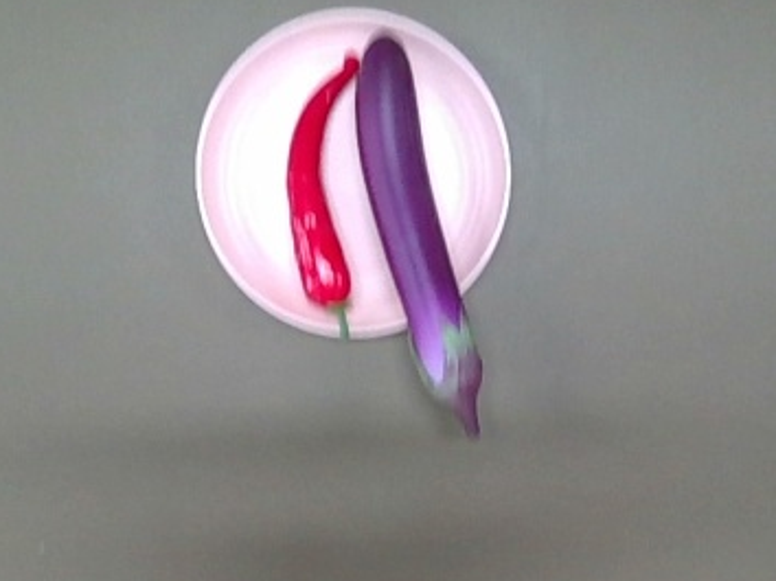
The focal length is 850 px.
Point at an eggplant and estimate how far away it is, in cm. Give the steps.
Location: (389, 119)
Endpoints: (368, 43), (458, 420)
Span in the image = √((458 − 368)² + (420 − 43)²) = 388 px
True span ≈ 23.7 cm
Depth = focal length × true span / span in the image = 850 × 23.7 / 388 = 51.9 cm
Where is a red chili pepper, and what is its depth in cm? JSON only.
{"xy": [325, 279], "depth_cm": 53.8}
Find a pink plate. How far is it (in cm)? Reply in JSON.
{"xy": [261, 93], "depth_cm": 53.6}
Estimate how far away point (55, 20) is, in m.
0.539
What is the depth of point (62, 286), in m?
0.564
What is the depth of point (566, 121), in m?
0.550
